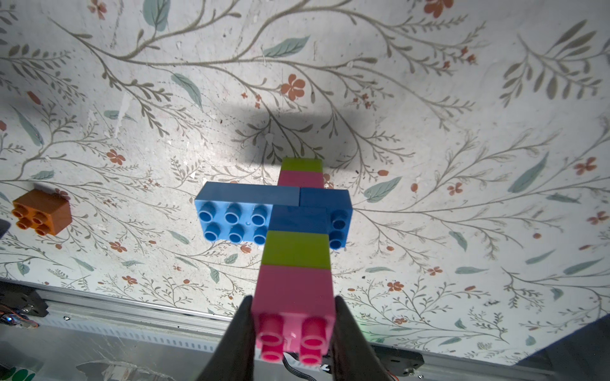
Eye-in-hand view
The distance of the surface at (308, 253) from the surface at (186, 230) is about 18 cm.
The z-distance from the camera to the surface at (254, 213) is 12 cm.
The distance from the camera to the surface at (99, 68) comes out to 15 cm.
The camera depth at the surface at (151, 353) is 42 cm.
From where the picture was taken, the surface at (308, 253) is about 10 cm away.
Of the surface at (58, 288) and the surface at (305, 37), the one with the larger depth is the surface at (58, 288).
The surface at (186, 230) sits 23 cm from the camera.
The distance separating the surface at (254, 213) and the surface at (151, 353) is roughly 49 cm.
